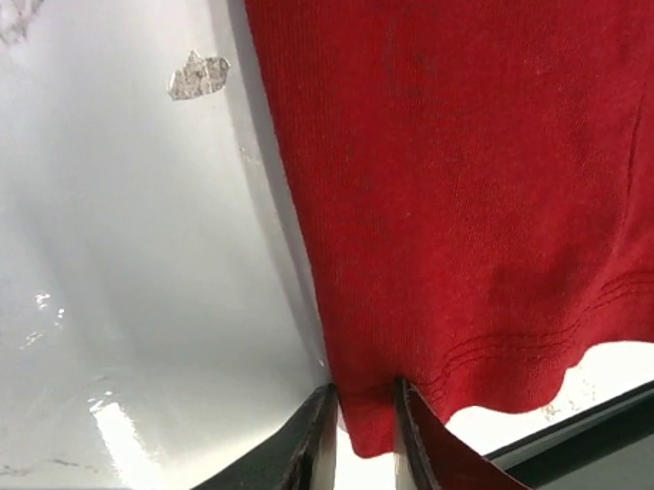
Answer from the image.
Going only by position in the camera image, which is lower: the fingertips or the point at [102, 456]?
the point at [102, 456]
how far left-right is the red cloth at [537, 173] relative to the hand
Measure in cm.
4.4 cm right
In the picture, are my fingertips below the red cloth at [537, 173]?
yes
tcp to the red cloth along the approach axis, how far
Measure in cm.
3.5 cm
